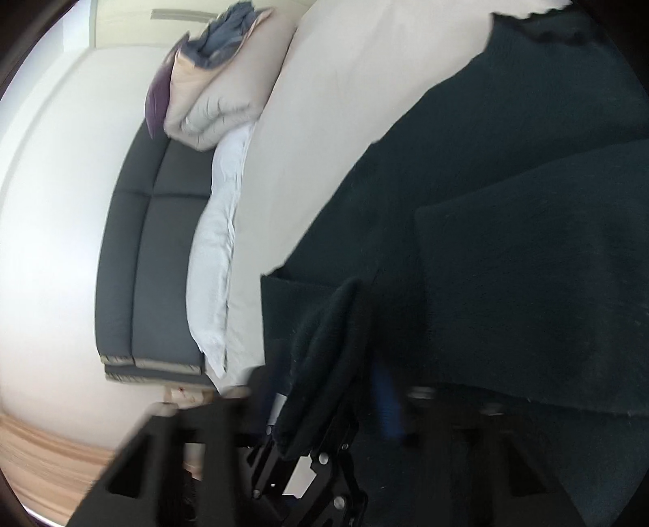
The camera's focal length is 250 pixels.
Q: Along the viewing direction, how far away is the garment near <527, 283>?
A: About 0.086 m from the camera.
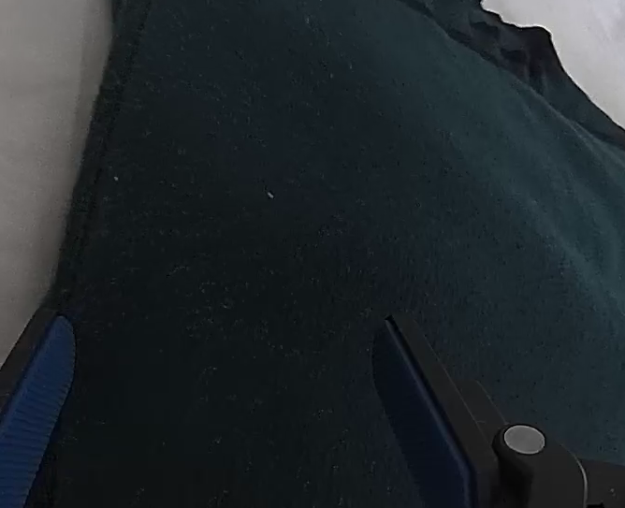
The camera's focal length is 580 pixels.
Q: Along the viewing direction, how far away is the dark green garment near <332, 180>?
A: About 0.177 m from the camera.
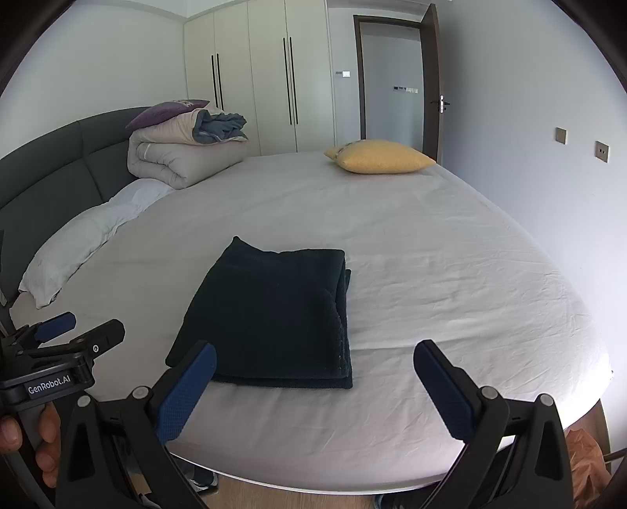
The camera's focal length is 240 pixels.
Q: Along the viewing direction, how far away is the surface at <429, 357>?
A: About 0.095 m from the camera.
